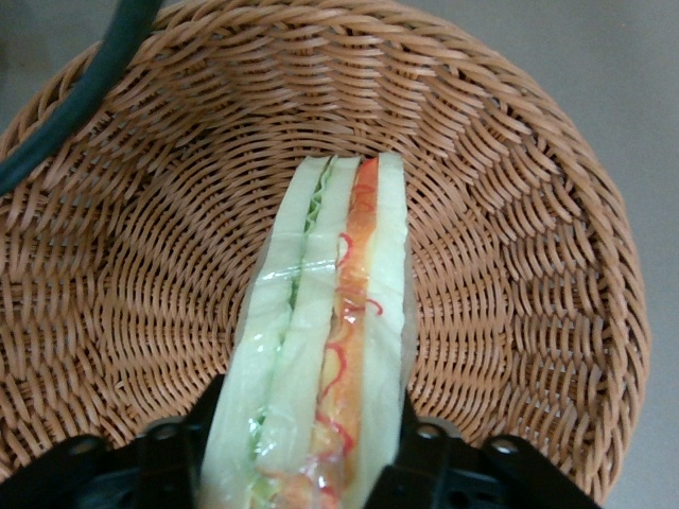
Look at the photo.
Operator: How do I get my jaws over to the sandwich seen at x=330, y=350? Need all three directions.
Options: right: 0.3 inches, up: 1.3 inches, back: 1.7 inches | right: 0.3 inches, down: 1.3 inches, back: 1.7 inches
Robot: right: 0.3 inches, up: 1.3 inches, back: 1.7 inches
